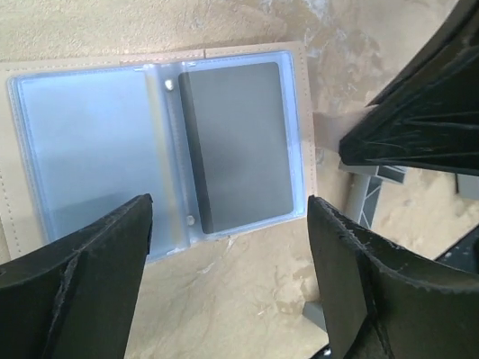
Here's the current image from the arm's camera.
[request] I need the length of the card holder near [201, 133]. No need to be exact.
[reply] 145mm
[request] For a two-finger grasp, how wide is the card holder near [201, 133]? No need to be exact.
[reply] 98mm
